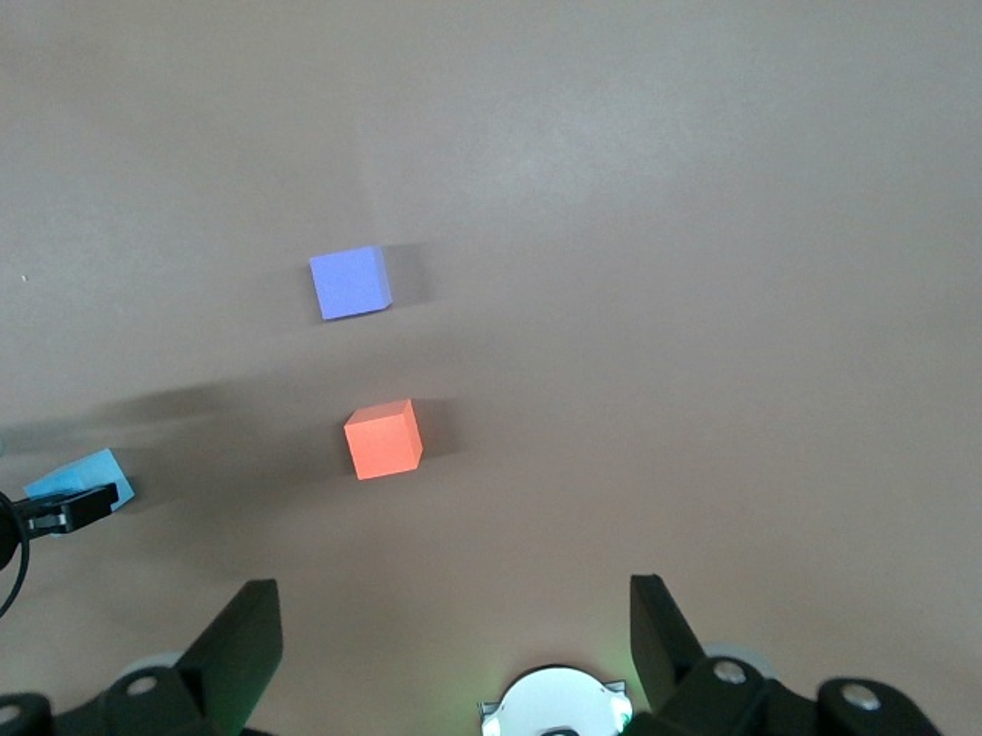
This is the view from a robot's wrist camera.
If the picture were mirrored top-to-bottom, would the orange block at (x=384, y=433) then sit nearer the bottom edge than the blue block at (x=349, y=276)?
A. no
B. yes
A
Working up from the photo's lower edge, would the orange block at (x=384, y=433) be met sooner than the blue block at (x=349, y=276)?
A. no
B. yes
B
